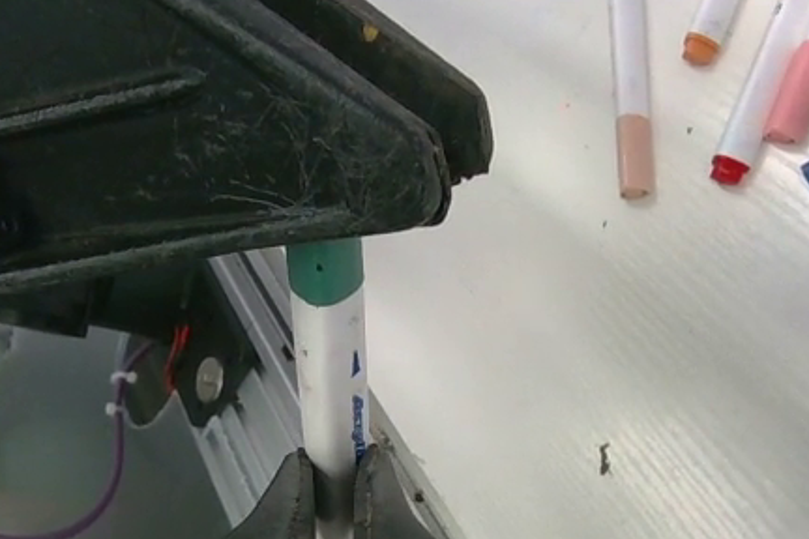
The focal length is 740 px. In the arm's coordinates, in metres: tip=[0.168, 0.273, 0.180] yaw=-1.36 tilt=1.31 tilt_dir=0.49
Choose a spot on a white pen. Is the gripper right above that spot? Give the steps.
White pen: at (712, 23)
Spot straight below the gripper: (681, 520)
Offset right in the image ≈ 0.044 m
Offset up in the image ≈ 0.172 m
Image right, in the arm's axes = (cos(yaw), sin(yaw)) = (cos(-1.36), sin(-1.36)) = (0.209, -0.978)
Image up, in the arm's axes = (-sin(yaw), cos(yaw)) = (0.978, 0.209)
Move = offset right × image right + offset up × image up = 0.044 × (0.209, -0.978) + 0.172 × (0.978, 0.209) = (0.177, -0.007) m
New position = tip + move = (0.168, 0.273) + (0.177, -0.007) = (0.345, 0.266) m
Length of the move = √(0.177² + (-0.007)²) = 0.177 m
Lined up (within 0.02 m)? 0.177 ≥ 0.02, so no
